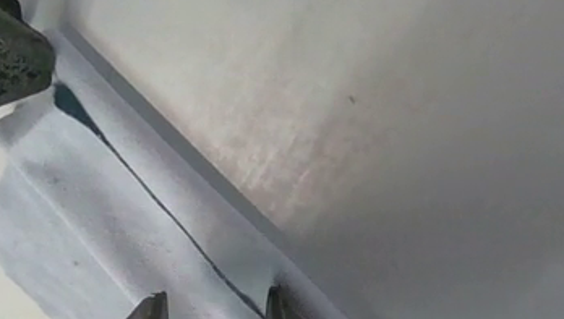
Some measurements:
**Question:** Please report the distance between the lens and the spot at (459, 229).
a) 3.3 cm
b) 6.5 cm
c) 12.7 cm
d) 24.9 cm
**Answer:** c

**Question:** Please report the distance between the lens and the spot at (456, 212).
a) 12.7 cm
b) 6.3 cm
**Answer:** a

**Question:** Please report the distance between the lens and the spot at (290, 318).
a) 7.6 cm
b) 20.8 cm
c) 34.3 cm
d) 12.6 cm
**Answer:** d

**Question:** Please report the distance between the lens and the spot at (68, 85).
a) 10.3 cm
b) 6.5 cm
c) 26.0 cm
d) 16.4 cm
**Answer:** d

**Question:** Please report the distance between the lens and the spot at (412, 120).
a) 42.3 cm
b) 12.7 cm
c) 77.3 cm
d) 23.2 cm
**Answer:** b

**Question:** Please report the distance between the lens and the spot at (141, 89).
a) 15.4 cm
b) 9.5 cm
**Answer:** a

